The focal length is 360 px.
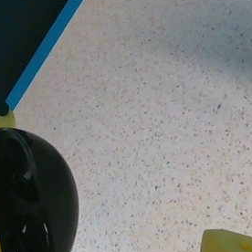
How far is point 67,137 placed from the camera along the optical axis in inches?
20.33

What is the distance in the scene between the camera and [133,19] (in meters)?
0.530

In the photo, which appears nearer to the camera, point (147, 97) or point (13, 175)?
point (13, 175)

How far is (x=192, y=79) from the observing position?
1.345 ft

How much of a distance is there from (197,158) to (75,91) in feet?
0.839

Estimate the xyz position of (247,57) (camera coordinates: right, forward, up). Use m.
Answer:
(0.124, 0.374, 0.070)

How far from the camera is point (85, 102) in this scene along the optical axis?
522 mm

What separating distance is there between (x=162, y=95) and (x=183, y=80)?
0.031 metres

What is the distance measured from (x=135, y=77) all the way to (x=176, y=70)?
6.4 centimetres

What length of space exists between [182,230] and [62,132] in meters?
0.255

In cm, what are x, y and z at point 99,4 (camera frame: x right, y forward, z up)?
(-4.7, 61.8, 21.4)

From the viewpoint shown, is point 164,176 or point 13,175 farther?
point 164,176

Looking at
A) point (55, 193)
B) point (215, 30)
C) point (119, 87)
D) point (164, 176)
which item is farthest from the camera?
point (119, 87)

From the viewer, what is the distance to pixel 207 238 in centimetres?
9.0

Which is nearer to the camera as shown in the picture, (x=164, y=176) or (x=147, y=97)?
(x=164, y=176)

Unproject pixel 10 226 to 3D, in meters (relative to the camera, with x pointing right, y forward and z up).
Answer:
(-0.033, 0.100, -0.028)

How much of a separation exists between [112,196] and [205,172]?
0.116 m

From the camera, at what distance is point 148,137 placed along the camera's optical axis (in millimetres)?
416

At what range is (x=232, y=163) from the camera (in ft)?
1.105

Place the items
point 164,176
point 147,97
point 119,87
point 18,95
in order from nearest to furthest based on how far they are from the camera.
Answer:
1. point 164,176
2. point 147,97
3. point 119,87
4. point 18,95

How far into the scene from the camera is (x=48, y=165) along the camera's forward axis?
9.5cm

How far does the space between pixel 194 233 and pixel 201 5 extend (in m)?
0.275

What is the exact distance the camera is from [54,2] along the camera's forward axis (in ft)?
2.339
